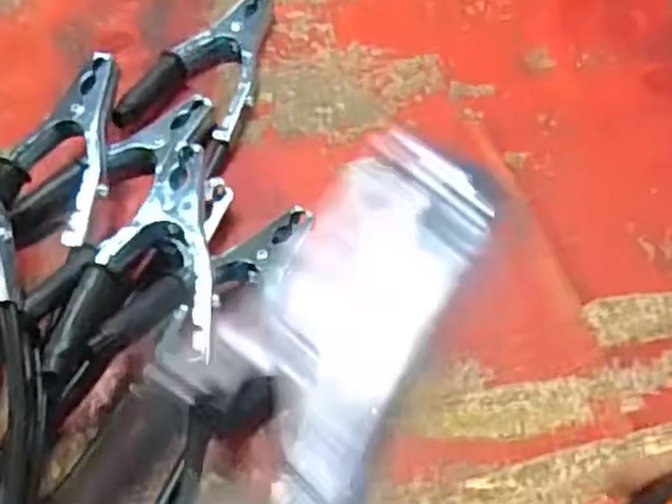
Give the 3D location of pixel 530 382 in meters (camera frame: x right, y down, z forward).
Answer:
(0.105, 0.070, 0.426)

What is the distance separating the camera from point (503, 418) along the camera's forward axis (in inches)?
16.32

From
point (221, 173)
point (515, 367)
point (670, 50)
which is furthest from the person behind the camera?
point (670, 50)

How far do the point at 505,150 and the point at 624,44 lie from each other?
0.442 feet

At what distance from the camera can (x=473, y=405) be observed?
41.8 centimetres

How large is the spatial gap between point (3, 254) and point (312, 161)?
0.203m

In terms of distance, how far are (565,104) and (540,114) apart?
0.066ft

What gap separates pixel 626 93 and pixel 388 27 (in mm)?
173

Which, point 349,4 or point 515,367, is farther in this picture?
point 349,4

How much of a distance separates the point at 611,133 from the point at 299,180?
0.209 metres

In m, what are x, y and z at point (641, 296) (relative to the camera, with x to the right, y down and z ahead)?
(0.174, 0.025, 0.451)

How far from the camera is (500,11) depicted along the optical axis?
574mm

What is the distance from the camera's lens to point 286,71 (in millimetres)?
549

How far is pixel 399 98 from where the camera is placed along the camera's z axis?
0.535 meters

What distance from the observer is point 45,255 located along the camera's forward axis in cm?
47.1

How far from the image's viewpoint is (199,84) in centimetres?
54.9

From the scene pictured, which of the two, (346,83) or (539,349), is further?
(346,83)

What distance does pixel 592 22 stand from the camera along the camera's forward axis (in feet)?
1.880

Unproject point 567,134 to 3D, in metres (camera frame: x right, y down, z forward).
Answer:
(0.153, -0.078, 0.521)

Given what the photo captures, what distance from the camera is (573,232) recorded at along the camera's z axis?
1.575 ft

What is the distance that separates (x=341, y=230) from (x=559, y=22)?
46.1cm

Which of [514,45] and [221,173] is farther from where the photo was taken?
[514,45]

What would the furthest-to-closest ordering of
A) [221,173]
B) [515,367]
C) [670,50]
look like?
[670,50] → [221,173] → [515,367]
